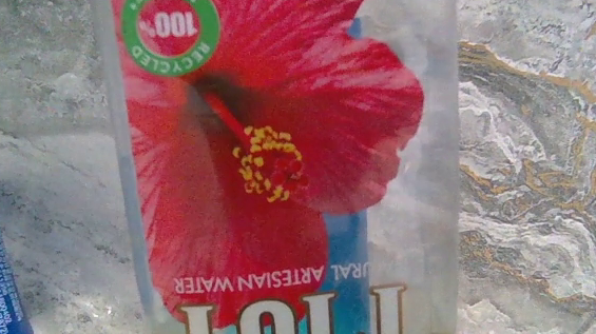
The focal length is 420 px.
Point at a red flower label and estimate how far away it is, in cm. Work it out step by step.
Location: (283, 118)
Opposite edges: (132, 143), (422, 102)
Size in the image = sqrt((422 - 132)^2 + (143 - 102)^2) = 293 px
True size: about 4.2 cm
Distance from the camera = focal length * true size / size in the image = 420 * 4.2 / 293 = 6.0 cm
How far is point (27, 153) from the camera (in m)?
0.112
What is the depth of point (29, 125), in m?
0.111
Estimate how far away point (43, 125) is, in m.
0.111
